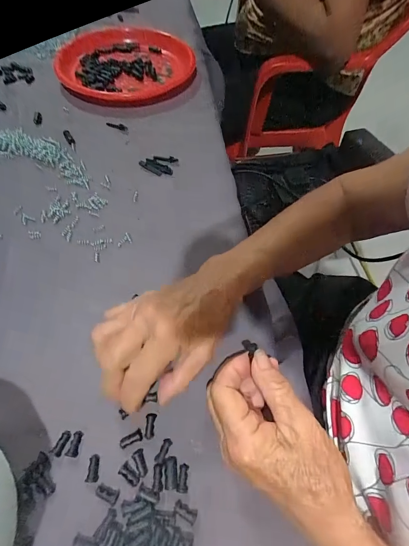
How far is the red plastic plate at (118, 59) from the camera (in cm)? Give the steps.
Opposite edges: (53, 66), (196, 66)
Physical span: about 23.7 cm
Span in pixels = 196 - 53 = 143 px
Focal length: about 320 px
Distance = focal length * physical span / span in pixels = 320 * 23.7 / 143 = 53.0 cm
